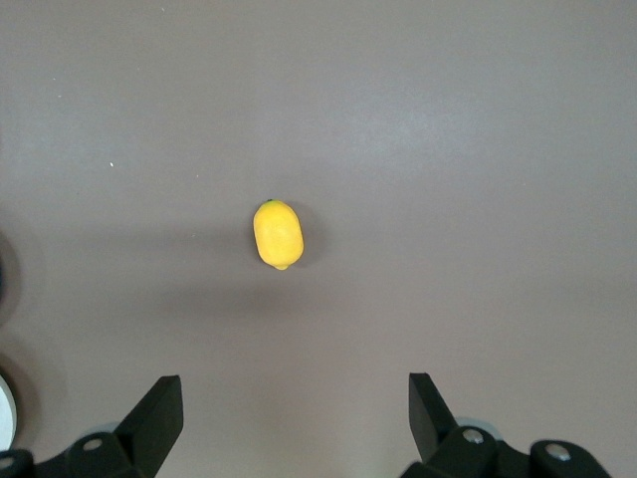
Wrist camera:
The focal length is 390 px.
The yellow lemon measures 5.6 cm across.
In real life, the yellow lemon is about 8.8 cm long.
